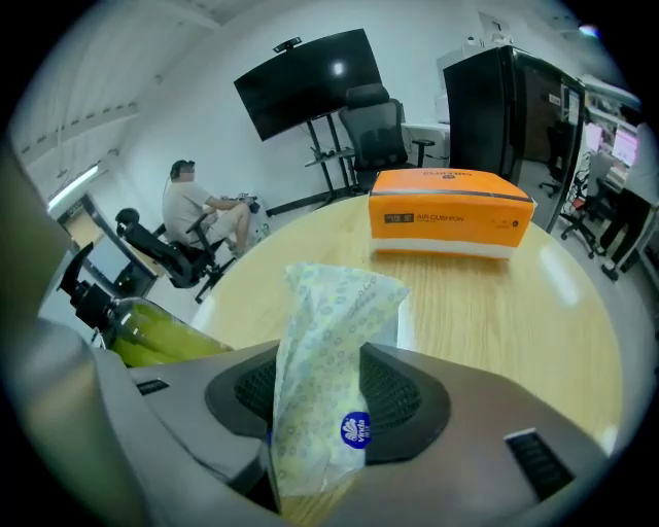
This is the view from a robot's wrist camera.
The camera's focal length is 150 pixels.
- In this picture, how far from the camera is the spot at pixel (240, 150)?
[1] 3.0 meters
[2] 1.8 meters
- [1] 3.0 meters
- Compare the spot at pixel (300, 142) with the spot at pixel (325, 184): which one is closer to the camera?
[1] the spot at pixel (325, 184)
[2] the spot at pixel (300, 142)
- [2] the spot at pixel (300, 142)
- Distance from the spot at pixel (300, 142) to the spot at pixel (251, 147)?
[1] 4.2 meters
[2] 2.8 meters
[3] 1.2 meters
[4] 1.8 meters
- [3] 1.2 meters
- Relative to the spot at pixel (377, 147), how far back does the spot at pixel (251, 147) sit?
[1] 0.5 meters
[2] 1.0 meters
[3] 0.3 meters
- [2] 1.0 meters
- How far is the spot at pixel (251, 161) to the spot at pixel (325, 184)?
[1] 2.0 meters
[2] 3.8 meters
- [1] 2.0 meters
